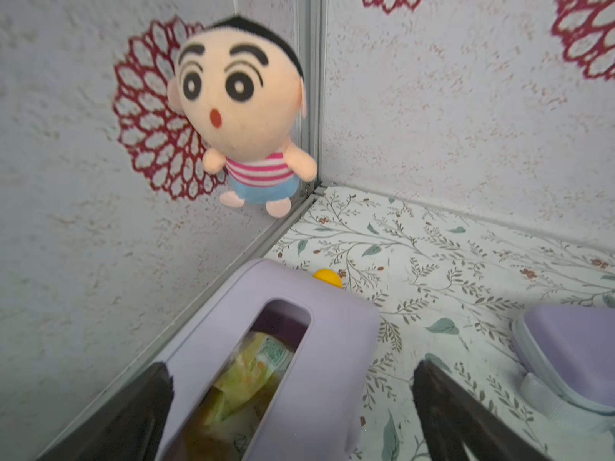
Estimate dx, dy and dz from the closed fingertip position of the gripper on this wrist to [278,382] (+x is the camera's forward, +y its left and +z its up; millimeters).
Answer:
(33, 11, -21)

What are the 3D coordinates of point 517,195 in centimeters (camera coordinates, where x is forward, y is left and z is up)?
(39.9, -31.4, 5.0)

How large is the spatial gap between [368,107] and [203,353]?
0.433 meters

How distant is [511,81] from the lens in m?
0.336

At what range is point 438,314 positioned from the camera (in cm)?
26.8

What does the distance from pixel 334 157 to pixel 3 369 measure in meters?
0.497

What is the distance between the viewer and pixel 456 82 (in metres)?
0.366

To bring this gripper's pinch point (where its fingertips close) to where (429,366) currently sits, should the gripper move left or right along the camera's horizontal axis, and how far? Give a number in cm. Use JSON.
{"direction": "right", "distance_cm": 4.6}

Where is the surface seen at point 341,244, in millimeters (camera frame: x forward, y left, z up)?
(351, -44, -17)

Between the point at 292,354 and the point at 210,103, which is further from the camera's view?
the point at 210,103

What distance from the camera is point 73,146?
0.629 feet

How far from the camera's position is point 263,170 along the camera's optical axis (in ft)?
0.907

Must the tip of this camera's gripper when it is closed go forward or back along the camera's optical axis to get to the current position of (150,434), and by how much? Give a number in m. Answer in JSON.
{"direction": "back", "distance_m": 0.017}

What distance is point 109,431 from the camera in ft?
0.196

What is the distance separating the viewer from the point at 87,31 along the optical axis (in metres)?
0.178

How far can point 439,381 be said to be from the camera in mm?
85

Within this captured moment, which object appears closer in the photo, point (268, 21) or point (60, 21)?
point (60, 21)

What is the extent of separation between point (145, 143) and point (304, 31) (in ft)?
0.906

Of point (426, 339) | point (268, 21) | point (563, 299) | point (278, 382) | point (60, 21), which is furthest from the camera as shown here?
point (268, 21)

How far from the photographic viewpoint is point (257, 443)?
0.107 meters

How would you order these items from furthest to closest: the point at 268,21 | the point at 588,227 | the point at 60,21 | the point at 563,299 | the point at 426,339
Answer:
the point at 588,227 → the point at 268,21 → the point at 563,299 → the point at 426,339 → the point at 60,21

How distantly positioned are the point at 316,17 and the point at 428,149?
10.11 inches

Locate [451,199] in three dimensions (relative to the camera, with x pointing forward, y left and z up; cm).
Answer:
(42.3, -23.1, 4.7)

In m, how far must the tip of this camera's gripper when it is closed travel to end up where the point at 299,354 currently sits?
0.040

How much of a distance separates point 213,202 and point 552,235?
447 millimetres

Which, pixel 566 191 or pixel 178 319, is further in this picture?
pixel 566 191

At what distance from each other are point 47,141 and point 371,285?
309 millimetres
